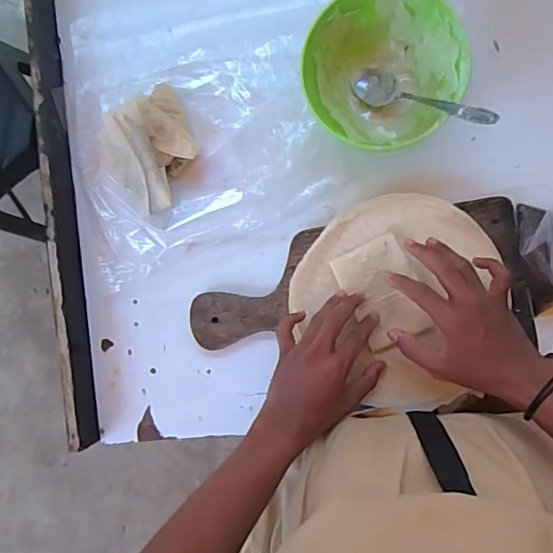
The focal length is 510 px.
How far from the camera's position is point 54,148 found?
57.4 cm

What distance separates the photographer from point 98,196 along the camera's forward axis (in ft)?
1.947

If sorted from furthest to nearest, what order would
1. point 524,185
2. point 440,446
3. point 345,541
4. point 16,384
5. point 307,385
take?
point 16,384 → point 524,185 → point 307,385 → point 440,446 → point 345,541

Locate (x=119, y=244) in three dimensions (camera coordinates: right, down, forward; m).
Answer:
(-0.181, -0.037, 0.587)

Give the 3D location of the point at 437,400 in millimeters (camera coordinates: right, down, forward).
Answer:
(163, 126, 523)

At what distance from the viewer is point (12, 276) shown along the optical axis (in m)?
1.369

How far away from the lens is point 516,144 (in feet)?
1.723

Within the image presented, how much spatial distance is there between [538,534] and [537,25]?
47.0 cm

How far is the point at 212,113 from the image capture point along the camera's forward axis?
564mm

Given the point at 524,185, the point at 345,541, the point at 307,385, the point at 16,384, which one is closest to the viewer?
the point at 345,541

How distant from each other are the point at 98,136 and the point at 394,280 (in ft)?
1.204

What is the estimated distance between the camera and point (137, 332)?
59.3 centimetres

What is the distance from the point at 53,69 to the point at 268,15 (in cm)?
25.2

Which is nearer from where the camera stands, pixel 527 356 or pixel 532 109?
pixel 527 356

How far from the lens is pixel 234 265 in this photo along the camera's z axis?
57.4 cm

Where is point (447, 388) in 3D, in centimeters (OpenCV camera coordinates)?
(17.4, 11.4, 52.4)

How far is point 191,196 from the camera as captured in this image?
22.77 inches

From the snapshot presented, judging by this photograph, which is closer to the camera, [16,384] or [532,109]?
[532,109]

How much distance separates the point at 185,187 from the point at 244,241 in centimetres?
9.4

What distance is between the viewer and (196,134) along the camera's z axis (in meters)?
0.571

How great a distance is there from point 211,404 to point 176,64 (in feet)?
1.249

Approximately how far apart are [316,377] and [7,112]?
2.772ft

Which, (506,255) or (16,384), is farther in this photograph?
(16,384)
